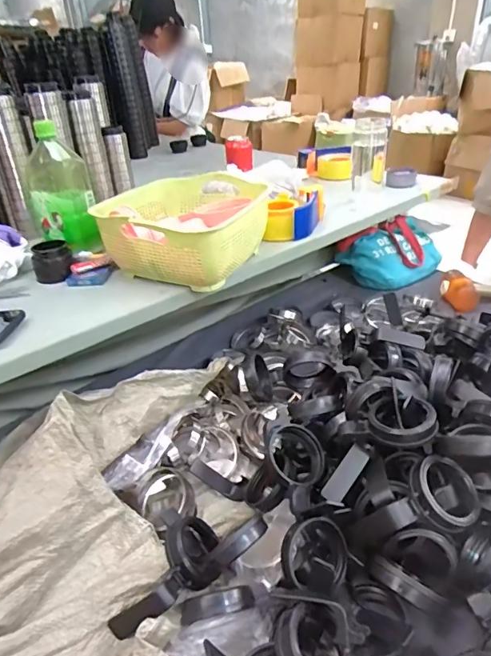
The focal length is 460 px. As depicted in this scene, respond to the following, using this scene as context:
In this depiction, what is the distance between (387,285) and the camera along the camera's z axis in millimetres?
981

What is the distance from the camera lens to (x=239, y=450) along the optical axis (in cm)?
61.1

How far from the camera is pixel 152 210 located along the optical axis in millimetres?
799

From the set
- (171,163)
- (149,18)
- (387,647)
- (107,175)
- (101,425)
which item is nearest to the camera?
(387,647)

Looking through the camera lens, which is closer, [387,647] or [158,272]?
[387,647]

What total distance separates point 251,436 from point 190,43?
6.165 feet

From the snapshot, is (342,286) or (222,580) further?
(342,286)

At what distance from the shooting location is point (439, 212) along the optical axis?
2.128 m

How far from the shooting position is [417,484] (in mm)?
432

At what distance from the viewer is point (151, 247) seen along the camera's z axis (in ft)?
2.169

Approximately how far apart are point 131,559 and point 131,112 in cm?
143.7

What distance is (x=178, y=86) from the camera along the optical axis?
1.985 m

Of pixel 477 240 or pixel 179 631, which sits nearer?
pixel 179 631

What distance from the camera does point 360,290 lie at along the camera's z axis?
3.311ft

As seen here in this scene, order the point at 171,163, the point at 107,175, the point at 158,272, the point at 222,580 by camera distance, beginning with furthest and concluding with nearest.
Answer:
the point at 171,163 → the point at 107,175 → the point at 158,272 → the point at 222,580

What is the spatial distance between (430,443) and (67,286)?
54.9 cm

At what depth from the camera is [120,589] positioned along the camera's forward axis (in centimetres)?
45.1

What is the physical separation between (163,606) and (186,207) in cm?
63.1

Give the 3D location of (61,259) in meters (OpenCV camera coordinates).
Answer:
(-0.295, -0.110, 0.741)

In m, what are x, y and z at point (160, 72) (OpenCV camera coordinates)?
(-0.375, -1.124, 2.041)

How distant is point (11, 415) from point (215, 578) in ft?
1.442

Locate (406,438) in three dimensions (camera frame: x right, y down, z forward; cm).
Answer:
(16.5, 11.3, 46.6)

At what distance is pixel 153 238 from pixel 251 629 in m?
0.495
